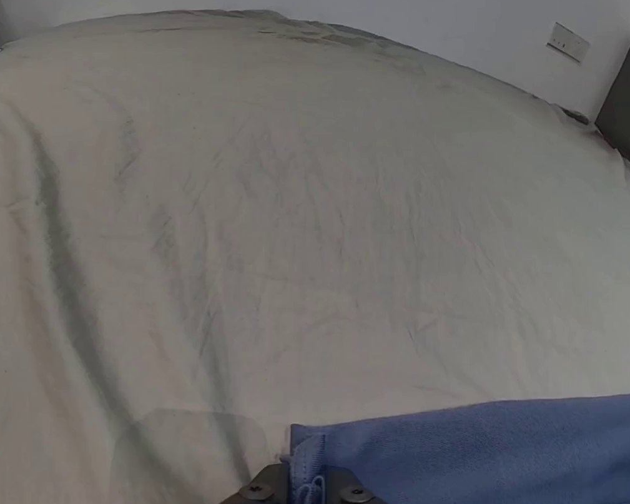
- How far does the camera sit from the surface at 339,242?
a) 52.1 cm
b) 31.1 cm
c) 18.6 cm
- c
- Say the depth of the surface at 342,88.
a) 17.4 cm
b) 26.9 cm
c) 41.6 cm
d) 64.3 cm
- c
- Tell me the distance between the camera and the surface at 546,414.
a) 27.9 cm
b) 18.6 cm
c) 12.4 cm
d) 8.2 cm
- c
- what is distance of the surface at 155,453 to the camera
a) 6.6 cm
b) 9.3 cm
c) 4.6 cm
d) 3.3 cm
- b
- Which has the larger depth value, the surface at 52,125 or the surface at 469,286?
a) the surface at 469,286
b) the surface at 52,125
- b
- Guess how far the surface at 354,443 is from the lens.
a) 32.2 cm
b) 10.7 cm
c) 18.6 cm
- b
